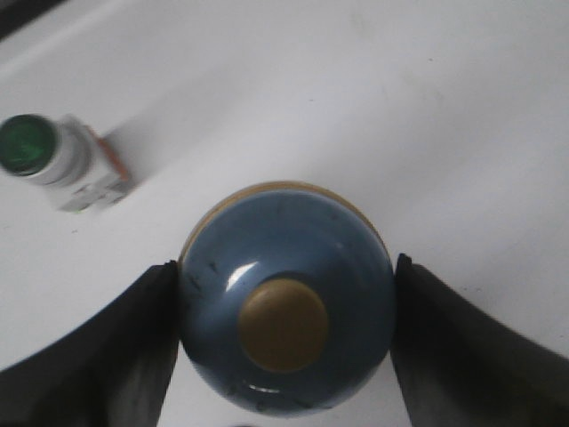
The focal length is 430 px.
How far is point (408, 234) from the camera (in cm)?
24.4
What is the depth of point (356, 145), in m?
0.25
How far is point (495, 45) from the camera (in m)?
0.26
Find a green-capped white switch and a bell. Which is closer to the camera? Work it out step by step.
Green-capped white switch: pixel (53, 160), depth ≈ 17.7 cm
Bell: pixel (286, 298), depth ≈ 8.8 cm
Depths: 8.8 < 17.7
Closer to the camera: bell
